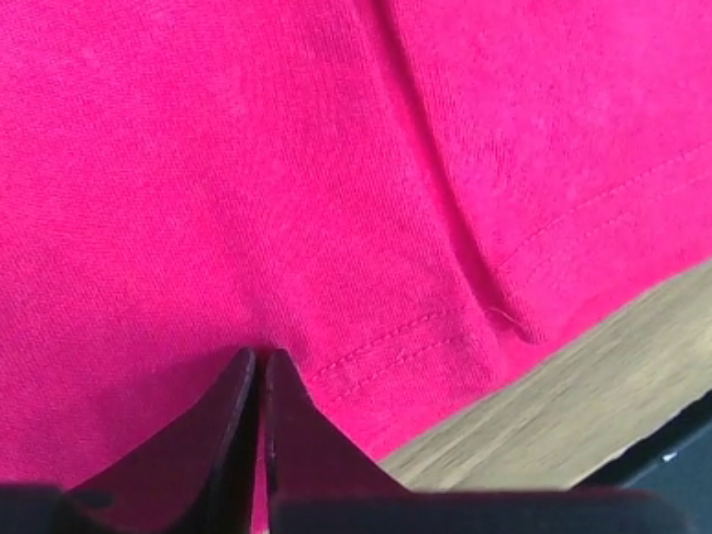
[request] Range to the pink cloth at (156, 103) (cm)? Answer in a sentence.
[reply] The pink cloth at (156, 103) has a depth from the camera of 12.6 centimeters.
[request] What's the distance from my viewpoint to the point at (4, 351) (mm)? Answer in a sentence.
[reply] The estimated depth of the point at (4, 351) from the camera is 124 millimeters.
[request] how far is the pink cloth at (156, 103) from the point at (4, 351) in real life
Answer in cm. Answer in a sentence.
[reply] The distance separating the point at (4, 351) and the pink cloth at (156, 103) is roughly 5.3 centimeters.
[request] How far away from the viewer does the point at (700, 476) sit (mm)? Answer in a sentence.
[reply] From where the picture was taken, the point at (700, 476) is about 228 millimeters away.
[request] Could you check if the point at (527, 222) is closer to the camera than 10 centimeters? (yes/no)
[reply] No
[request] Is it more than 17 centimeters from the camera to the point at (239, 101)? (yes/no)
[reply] No
